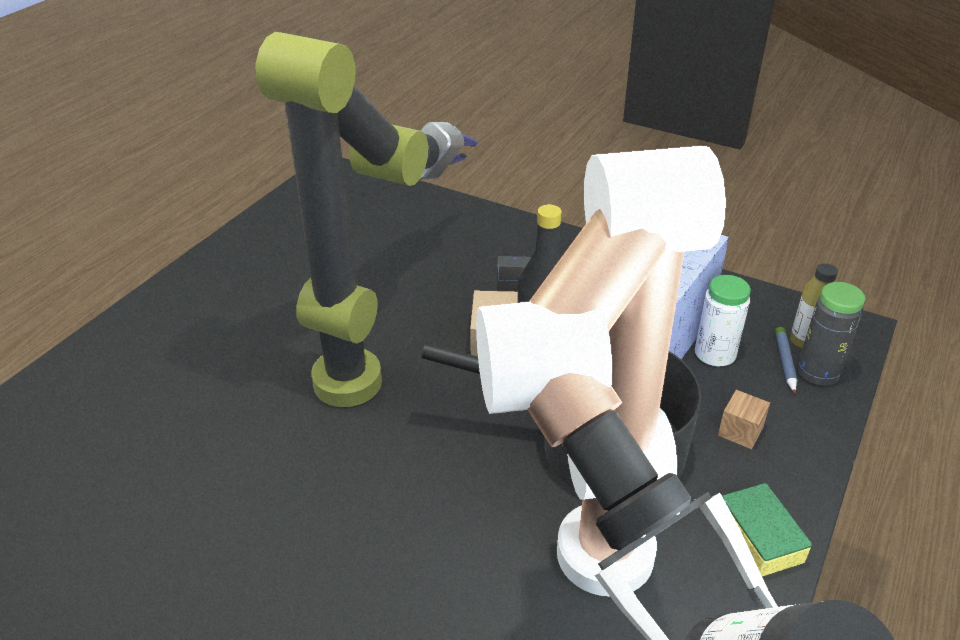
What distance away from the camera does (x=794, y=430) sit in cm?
123.9

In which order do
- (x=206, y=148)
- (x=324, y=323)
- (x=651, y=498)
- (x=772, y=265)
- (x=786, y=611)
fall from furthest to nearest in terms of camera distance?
(x=206, y=148) > (x=772, y=265) > (x=324, y=323) > (x=651, y=498) > (x=786, y=611)

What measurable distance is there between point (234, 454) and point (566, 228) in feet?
2.43

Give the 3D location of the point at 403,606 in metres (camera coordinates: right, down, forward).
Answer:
(-0.089, 0.334, 1.028)

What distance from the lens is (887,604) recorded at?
206.5 centimetres

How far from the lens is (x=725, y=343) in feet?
4.28

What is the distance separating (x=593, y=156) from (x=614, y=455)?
254 millimetres

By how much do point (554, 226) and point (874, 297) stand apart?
220.3 centimetres

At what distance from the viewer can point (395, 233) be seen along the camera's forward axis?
5.319 ft

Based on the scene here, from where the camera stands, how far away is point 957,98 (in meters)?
3.88

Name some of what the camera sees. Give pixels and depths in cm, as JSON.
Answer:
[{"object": "cube", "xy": [743, 419], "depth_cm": 119.0}, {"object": "sponge", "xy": [767, 529], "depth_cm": 106.4}]

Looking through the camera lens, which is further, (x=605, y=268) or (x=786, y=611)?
(x=605, y=268)

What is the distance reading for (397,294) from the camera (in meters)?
1.48

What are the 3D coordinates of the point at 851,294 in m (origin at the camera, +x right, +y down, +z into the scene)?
(0.517, -0.035, 1.227)

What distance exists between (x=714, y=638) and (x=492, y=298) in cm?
79.3

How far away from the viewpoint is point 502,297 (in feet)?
4.53

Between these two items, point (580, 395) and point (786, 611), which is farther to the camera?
point (580, 395)

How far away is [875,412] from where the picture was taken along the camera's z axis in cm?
254.4
